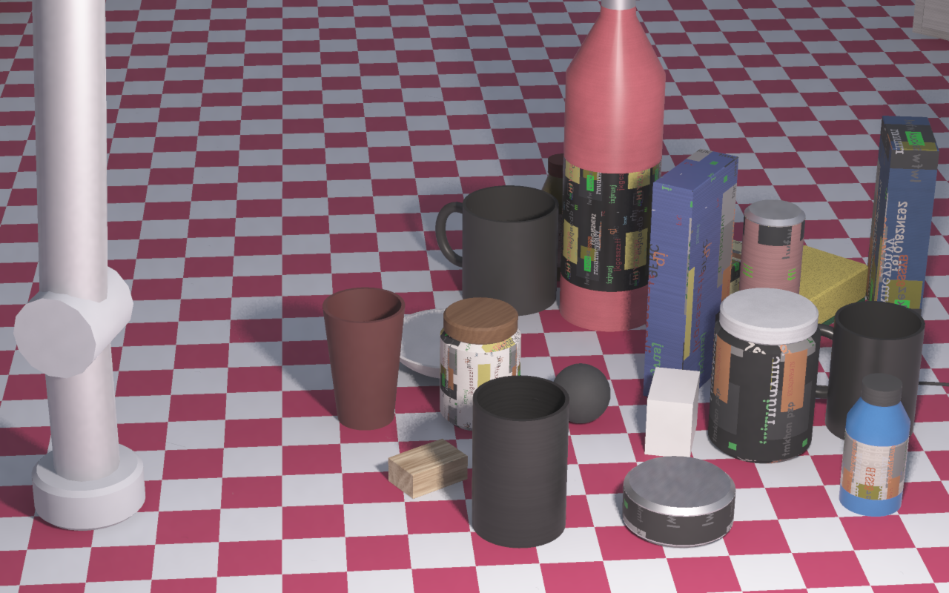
Question: Answer this for the image: the can at (678, 502) closer to the camera than the bottle at (610, 172)? Write 1 for yes and 0 for no.
Answer: 1

Question: Verify: the box at (689, 262) has smaller depth from the camera than the spot at pixel (266, 15). Write 1 for yes and 0 for no.
Answer: 1

Question: Range to the cup at (364, 354) (centimetres)? A rough figure will do. Say it as you would aloud.
Answer: one hundred sixty-four centimetres

Question: Between the box at (689, 262) and the cup at (364, 354), what's the distance (centimetres)? A rough figure will do. Say it as you would aloud.
Answer: twenty-eight centimetres

Question: How far off is the spot at pixel (895, 153) from whoever took this picture (centimetres)? A rough figure will do. Say it as you would aloud.
Answer: one hundred seventy-eight centimetres

Question: Determine the distance from the spot at pixel (514, 273) to the can at (678, 502). I need it in centimetres. A rough figure will do. Say it as you would aloud.
Answer: forty centimetres

